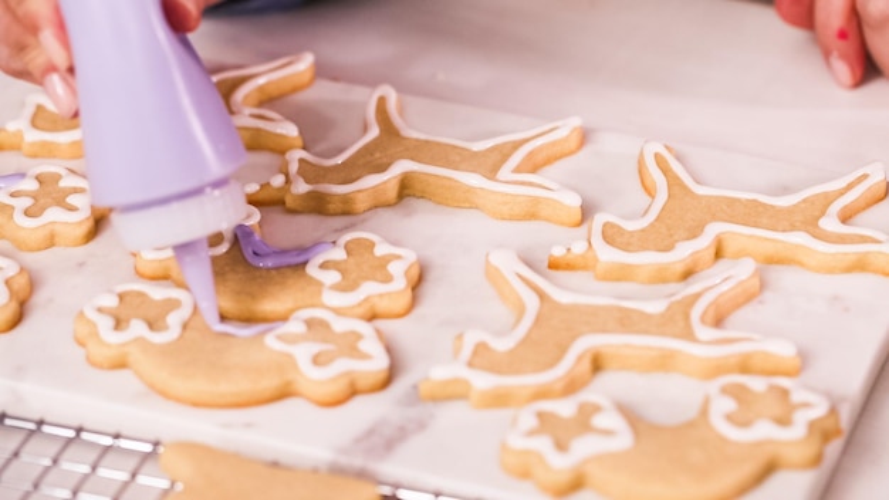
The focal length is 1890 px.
Lengthwise, the baked cookie located at x=604, y=338 comes in at around 10.0 cm.
The range from the camera to the baked cookie located at x=604, y=338 is 50.9 cm.
